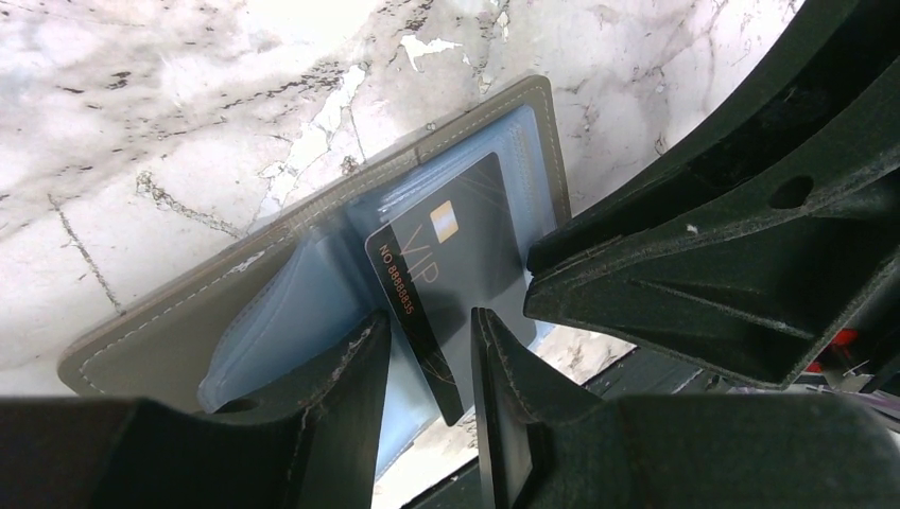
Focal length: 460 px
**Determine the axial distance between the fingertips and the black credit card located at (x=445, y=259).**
1.3 centimeters.

